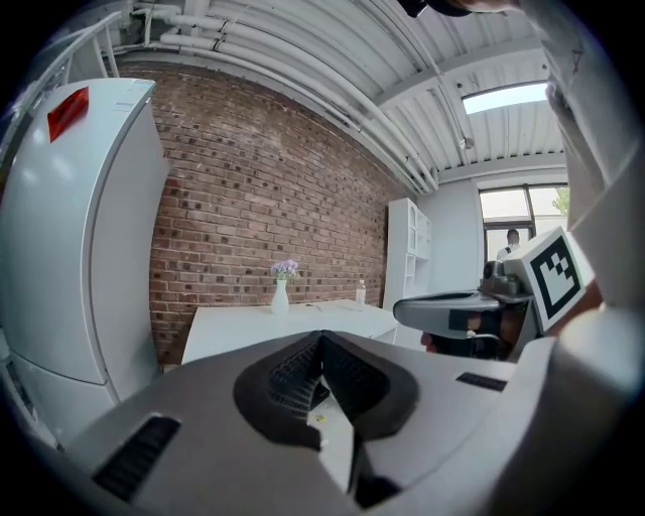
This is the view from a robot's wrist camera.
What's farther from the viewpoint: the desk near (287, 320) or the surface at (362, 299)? the surface at (362, 299)
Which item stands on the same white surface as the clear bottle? A white vase stands on the same white surface as the clear bottle.
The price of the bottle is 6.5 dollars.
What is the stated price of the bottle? The stated price of the bottle is 6.5 dollars.
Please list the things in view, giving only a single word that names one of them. Vase
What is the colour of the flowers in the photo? The flowers are purple.
